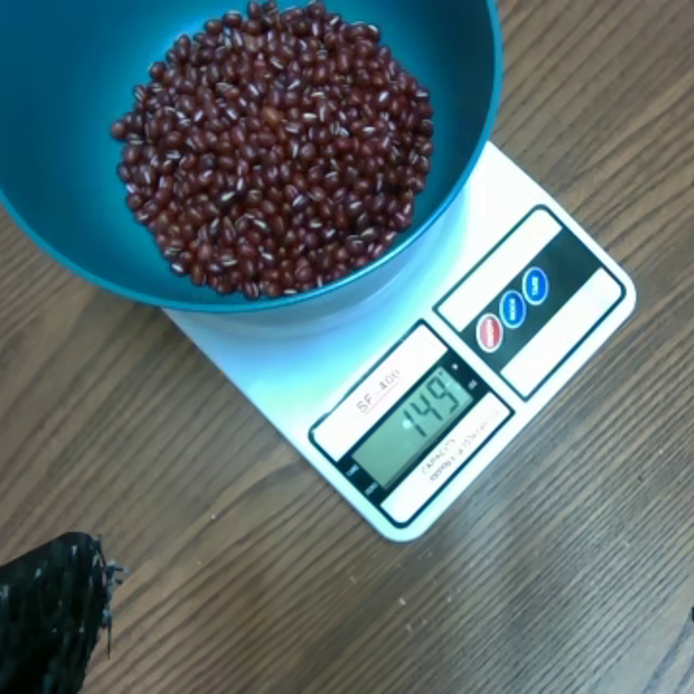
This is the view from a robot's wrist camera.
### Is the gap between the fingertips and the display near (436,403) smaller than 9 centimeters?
No.

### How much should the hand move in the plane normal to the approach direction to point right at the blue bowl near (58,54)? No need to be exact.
Left by 13 centimeters; up by 7 centimeters.

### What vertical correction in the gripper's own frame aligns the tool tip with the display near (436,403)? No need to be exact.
Down by 6 centimeters.

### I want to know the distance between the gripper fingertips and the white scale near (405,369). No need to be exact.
17 centimeters.

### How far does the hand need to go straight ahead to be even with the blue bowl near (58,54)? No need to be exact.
18 centimeters.

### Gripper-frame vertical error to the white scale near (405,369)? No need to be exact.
Down by 5 centimeters.

